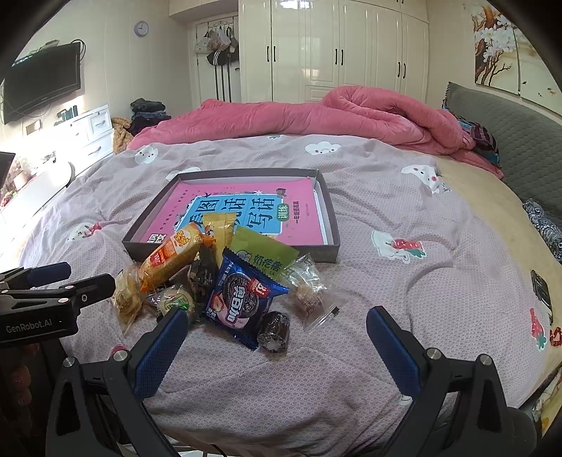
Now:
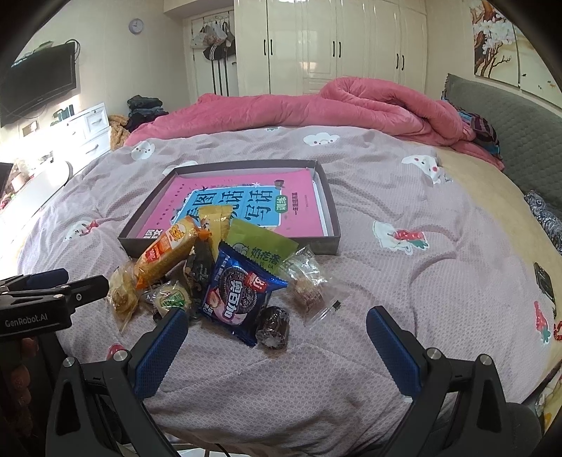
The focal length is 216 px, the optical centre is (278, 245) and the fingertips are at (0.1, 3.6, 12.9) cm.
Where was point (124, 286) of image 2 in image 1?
[129, 289]
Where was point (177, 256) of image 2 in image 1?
[181, 261]
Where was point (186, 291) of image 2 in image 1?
[190, 295]
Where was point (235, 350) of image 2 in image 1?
[237, 353]
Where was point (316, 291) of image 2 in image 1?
[316, 298]
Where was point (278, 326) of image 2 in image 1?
[279, 330]
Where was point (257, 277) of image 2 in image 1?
[260, 283]
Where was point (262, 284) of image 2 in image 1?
[264, 290]
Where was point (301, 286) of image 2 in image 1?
[301, 292]
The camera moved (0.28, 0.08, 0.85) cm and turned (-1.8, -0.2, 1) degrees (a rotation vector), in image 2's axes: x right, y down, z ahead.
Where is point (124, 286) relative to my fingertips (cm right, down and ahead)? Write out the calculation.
In image 1: (129, 289)
Lens distortion: too large to triangulate
Depth ≈ 19.5 cm
Right of the camera ≈ -17.3 cm
Down from the camera ≈ 4.6 cm
From the fingertips = (right, down, depth) - fingertips = (-17.3, 4.6, 19.5) - (0.1, 3.6, 12.9) = (-17.4, 1.0, 6.6) cm
Between the fingers? no
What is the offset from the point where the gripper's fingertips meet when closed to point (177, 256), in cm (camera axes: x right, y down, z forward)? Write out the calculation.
In image 1: (181, 261)
Lens distortion: small
Without the rotation = (181, 261) rotated by (1.8, 0.2, -1) degrees = (182, 256)
Disparity in x = 182 - 177 = 5 px, too small to triangulate
Depth ≈ 20.1 cm
Right of the camera ≈ -10.2 cm
Down from the camera ≈ 1.1 cm
From the fingertips = (right, down, depth) - fingertips = (-10.2, 1.1, 20.1) - (0.1, 3.6, 12.9) = (-10.3, -2.5, 7.2) cm
Between the fingers? no
